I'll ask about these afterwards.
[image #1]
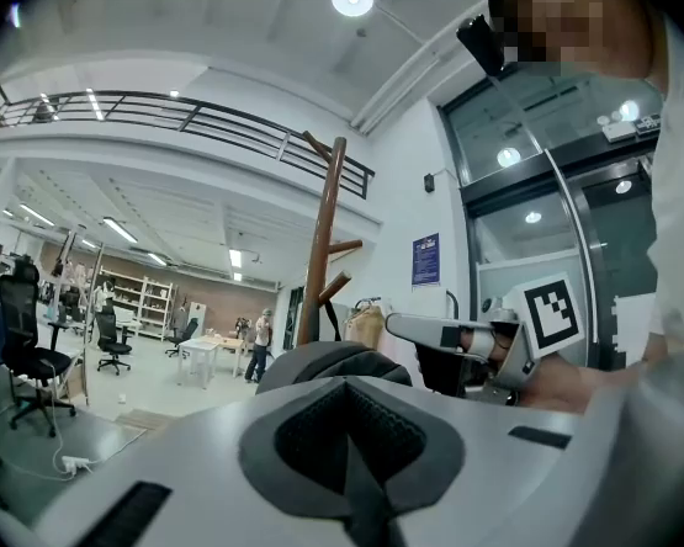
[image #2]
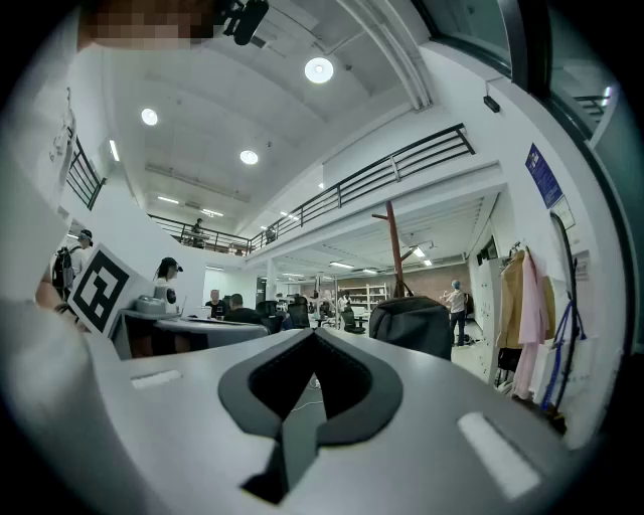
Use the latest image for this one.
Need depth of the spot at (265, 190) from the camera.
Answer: 5.7 m
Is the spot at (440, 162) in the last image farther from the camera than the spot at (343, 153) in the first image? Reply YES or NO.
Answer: YES
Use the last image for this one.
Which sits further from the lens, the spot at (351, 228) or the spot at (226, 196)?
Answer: The spot at (226, 196)
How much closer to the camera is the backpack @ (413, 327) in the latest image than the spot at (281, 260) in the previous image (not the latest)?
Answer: 3.7 m
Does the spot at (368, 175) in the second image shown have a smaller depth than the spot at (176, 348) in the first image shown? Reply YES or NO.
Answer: YES
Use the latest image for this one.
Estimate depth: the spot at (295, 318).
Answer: 2.7 m
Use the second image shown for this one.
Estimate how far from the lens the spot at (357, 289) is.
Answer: 5.8 m
